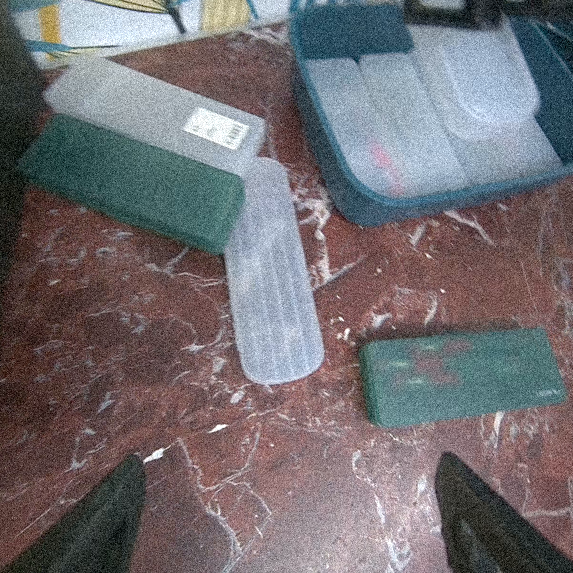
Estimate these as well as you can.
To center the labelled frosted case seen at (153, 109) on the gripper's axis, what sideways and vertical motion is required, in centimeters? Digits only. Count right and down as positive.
[-13.7, -9.0]
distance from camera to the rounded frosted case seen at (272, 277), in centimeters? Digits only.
31.4
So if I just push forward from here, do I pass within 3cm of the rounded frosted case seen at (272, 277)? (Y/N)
N
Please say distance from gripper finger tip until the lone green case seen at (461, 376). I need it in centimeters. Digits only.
26.3
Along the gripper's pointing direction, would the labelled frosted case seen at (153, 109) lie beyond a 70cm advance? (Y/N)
N
